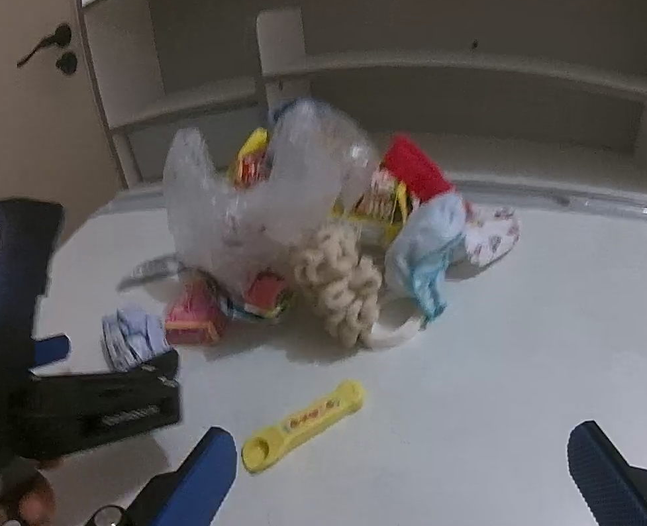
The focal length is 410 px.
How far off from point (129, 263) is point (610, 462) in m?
0.434

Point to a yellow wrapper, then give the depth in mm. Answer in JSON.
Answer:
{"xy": [304, 426], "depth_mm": 205}

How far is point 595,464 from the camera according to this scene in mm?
77

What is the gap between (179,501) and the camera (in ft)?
0.254

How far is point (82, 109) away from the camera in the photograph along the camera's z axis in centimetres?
71.1

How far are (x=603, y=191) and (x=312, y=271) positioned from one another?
0.349 meters

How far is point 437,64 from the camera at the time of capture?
1.213ft

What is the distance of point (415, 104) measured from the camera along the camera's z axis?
1.759 ft

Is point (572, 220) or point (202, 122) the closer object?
point (572, 220)

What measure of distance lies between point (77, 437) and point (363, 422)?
150 mm

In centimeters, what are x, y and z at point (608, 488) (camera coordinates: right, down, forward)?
(6.6, 5.3, 6.8)

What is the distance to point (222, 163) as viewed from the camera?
529 mm

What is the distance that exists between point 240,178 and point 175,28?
0.442 m

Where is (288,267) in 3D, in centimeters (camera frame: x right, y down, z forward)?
(-2.1, 0.2, 24.6)

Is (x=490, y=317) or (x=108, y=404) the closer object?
(x=108, y=404)

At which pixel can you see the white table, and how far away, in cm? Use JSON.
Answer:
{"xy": [599, 348], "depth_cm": 21.6}

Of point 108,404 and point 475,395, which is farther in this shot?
point 475,395

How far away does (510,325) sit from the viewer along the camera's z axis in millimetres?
248

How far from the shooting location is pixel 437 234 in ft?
0.790
